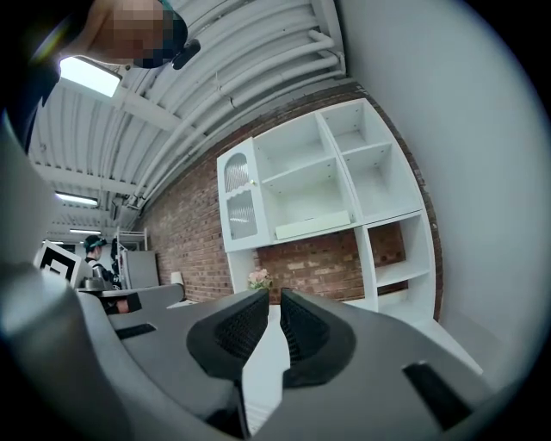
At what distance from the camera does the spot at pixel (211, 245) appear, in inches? about 48 in
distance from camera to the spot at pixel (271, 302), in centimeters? about 91 cm
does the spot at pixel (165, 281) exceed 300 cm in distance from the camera no
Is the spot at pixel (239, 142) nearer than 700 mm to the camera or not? no
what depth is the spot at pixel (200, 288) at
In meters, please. about 1.25 m
